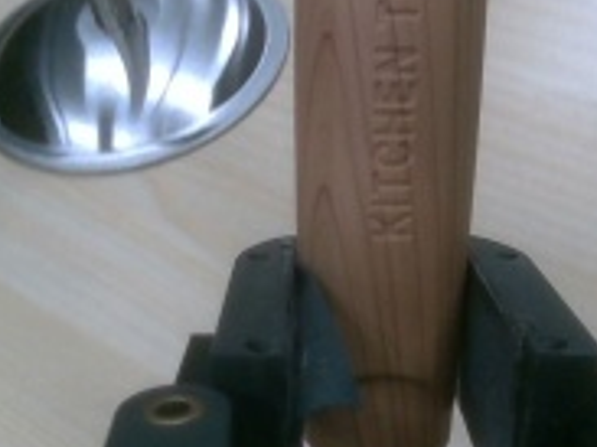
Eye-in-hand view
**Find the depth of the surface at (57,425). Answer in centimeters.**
23 cm

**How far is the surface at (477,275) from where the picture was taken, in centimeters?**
9 cm

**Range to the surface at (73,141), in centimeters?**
30 cm

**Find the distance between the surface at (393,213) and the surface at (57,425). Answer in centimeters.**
18 cm

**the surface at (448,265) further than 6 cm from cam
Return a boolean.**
true

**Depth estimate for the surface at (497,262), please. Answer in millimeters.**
94 mm

